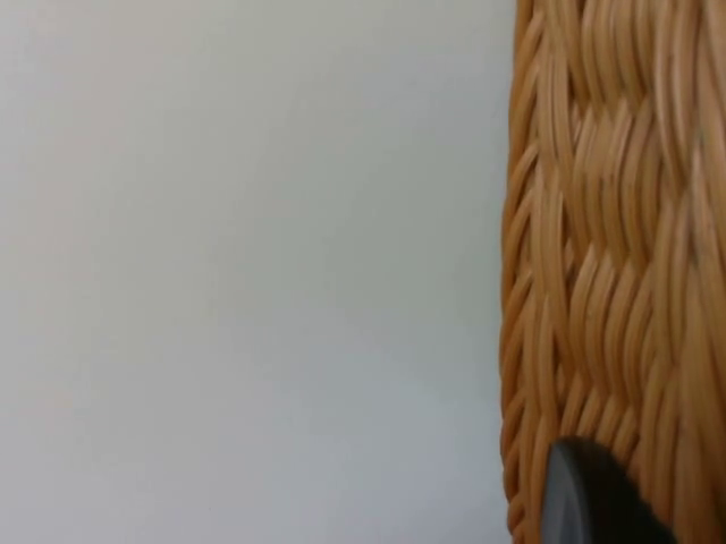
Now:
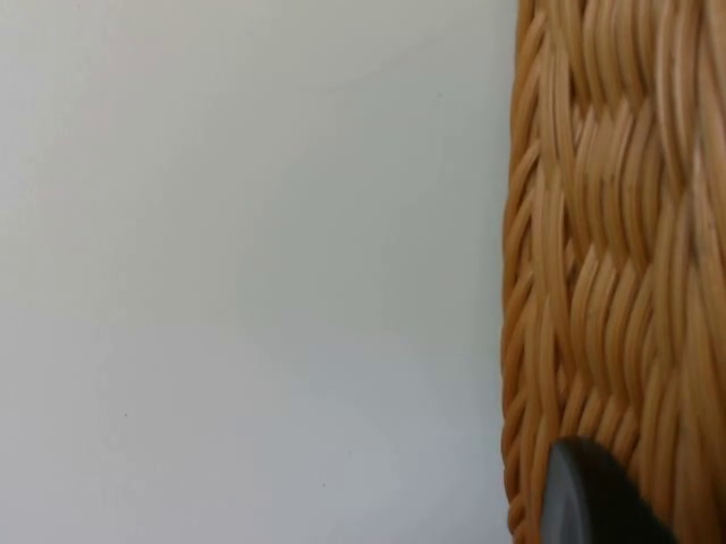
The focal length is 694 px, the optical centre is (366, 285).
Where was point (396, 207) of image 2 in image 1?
[251, 228]
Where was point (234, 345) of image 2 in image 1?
[90, 378]
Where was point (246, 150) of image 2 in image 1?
[84, 182]
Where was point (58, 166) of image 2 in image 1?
out of view
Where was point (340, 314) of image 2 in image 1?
[202, 338]
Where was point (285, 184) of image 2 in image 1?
[130, 213]
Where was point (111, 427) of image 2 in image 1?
out of view
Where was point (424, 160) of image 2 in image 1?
[277, 179]
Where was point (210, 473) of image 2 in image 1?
[77, 508]
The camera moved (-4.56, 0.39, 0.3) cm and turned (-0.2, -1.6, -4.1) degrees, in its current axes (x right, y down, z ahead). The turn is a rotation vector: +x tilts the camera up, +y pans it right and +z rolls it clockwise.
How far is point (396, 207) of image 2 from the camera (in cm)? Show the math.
Same point in image 1: (251, 228)
Lens distortion: small
Corrected for the turn = (251, 228) rotated by (0.2, 1.6, 4.1) degrees = (275, 218)
Shift in x = 275 - 396 = -121 px
Pixels from centre = 275 - 366 = -91 px
Depth = (focal length * move right - pixels from centre * move ahead) / shift = (694 * (-4.56) - (-91) * 0.3) / (-121) = (-3164.64 - (-27.3)) / (-121) = -3137.34 / (-121) = 25.9 cm
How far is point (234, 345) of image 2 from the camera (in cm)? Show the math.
Same point in image 1: (90, 378)
Lens distortion: small
Corrected for the turn = (90, 378) rotated by (0.2, 1.6, 4.1) degrees = (107, 355)
Shift in x = 107 - 234 = -127 px
Pixels from centre = 107 - 366 = -259 px
Depth = (focal length * move right - pixels from centre * move ahead) / shift = (694 * (-4.56) - (-259) * 0.3) / (-127) = (-3164.64 - (-77.7)) / (-127) = -3086.94 / (-127) = 24.3 cm
